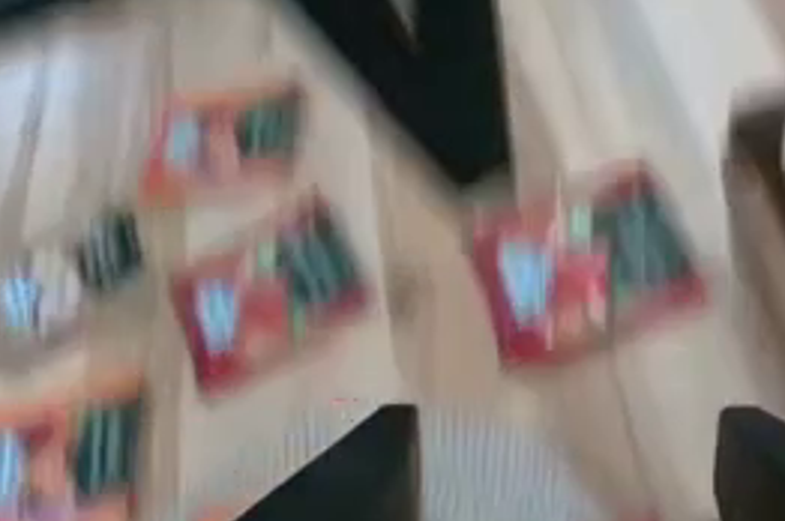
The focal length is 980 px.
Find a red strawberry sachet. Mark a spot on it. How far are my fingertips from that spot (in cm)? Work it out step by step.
Where the fingertips would meet: at (571, 436), depth ≈ 10.9 cm
Red strawberry sachet: at (582, 261), depth ≈ 35.3 cm
Ahead = object depth - fingertip depth = 35.3 - 10.9 = 24.4 cm
Right of the fingertips ≈ 2.8 cm
Down from the fingertips ≈ -2.2 cm
Total distance = sqrt(ahead^2 + right^2 + down^2) = sqrt(24.4^2 + 2.8^2 + (-2.2)^2) = 24.7 cm
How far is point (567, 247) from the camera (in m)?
0.36
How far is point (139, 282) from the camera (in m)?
0.42
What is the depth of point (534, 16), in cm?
44.6
